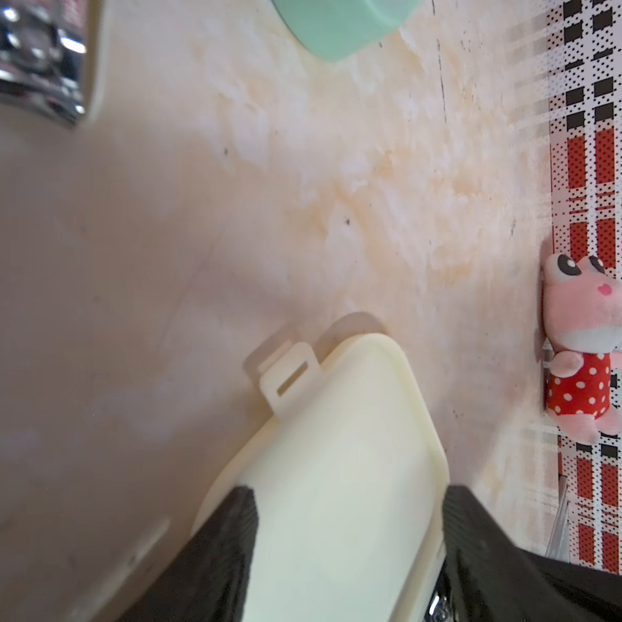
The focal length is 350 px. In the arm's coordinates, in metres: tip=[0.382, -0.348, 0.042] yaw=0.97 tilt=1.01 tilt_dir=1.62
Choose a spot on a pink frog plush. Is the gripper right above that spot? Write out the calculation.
Pink frog plush: at (585, 301)
Where the gripper would land: (290, 483)
Gap right in the image ≈ 0.380 m
Gap up in the image ≈ 0.076 m
Image right, in the arm's axes = (cos(yaw), sin(yaw)) = (cos(0.97), sin(0.97)) = (0.565, 0.825)
Image up, in the arm's axes = (-sin(yaw), cos(yaw)) = (-0.825, 0.565)
Move = gap right · image right + gap up · image up = 0.380 · (0.565, 0.825) + 0.076 · (-0.825, 0.565) = (0.152, 0.356) m
Goal = tip + move = (0.382, -0.348) + (0.152, 0.356) = (0.534, 0.008) m
Length of the move = √(0.152² + 0.356²) = 0.387 m
Lined up (within 0.02 m)? 0.387 ≥ 0.02, so no
